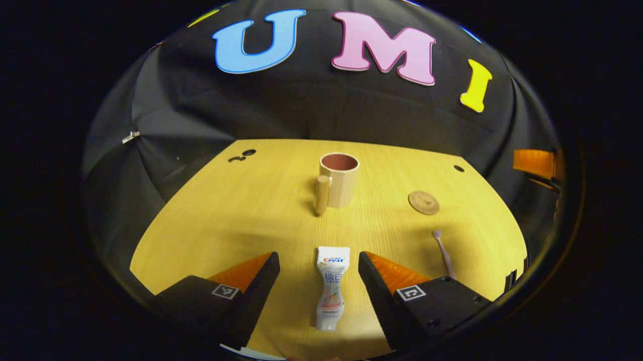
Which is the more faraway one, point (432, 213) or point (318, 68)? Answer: point (318, 68)
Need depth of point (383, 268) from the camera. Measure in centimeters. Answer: 10.4
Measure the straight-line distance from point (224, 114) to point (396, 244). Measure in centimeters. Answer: 71.0
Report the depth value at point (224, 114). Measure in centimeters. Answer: 49.2
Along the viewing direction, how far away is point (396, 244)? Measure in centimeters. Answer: 24.5
